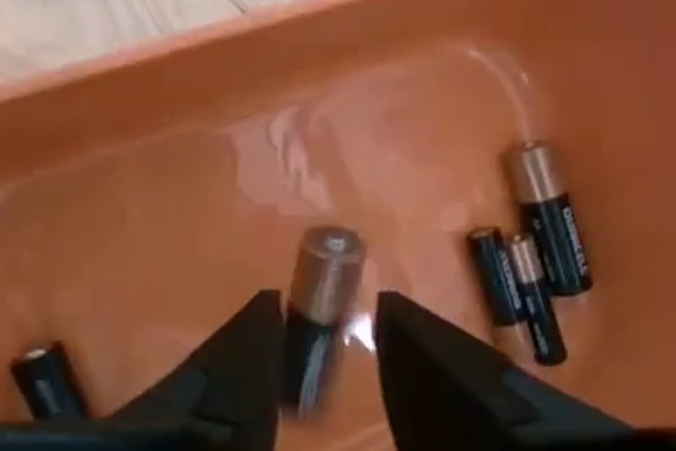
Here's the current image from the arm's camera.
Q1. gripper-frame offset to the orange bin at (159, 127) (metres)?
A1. Should be 0.045m left, 0.024m up and 0.060m forward.

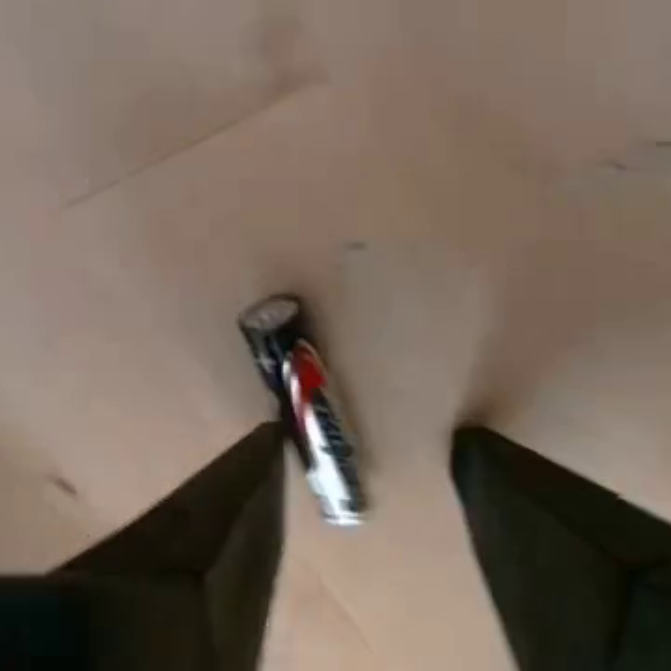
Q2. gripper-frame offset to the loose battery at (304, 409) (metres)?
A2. Should be 0.014m left, 0.019m up and 0.023m back.

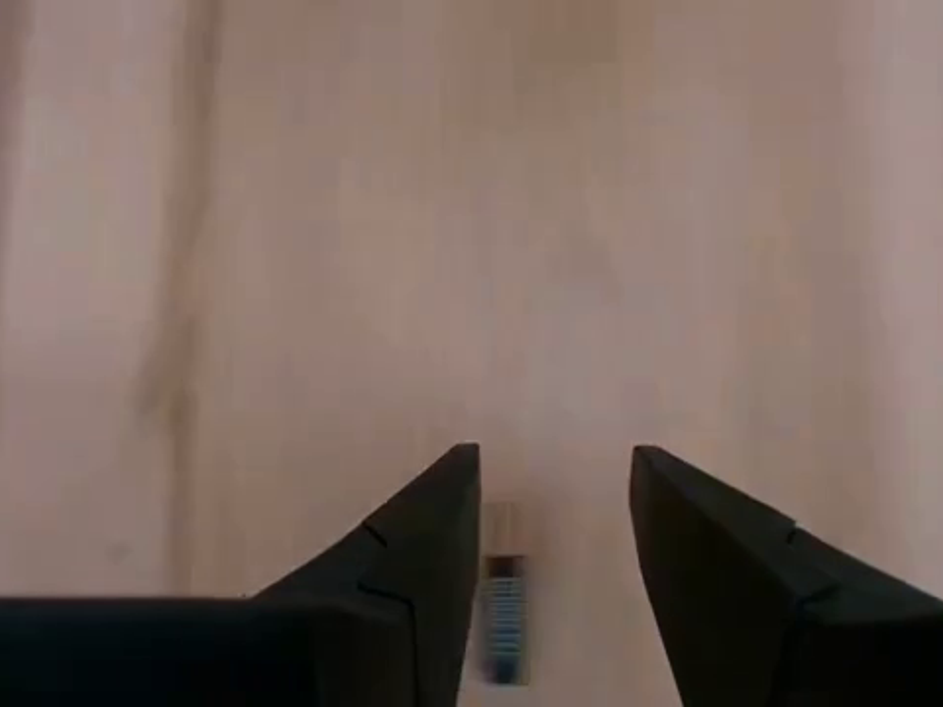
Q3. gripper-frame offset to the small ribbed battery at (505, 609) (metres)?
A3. Should be 0.009m left, 0.061m down and 0.032m forward.

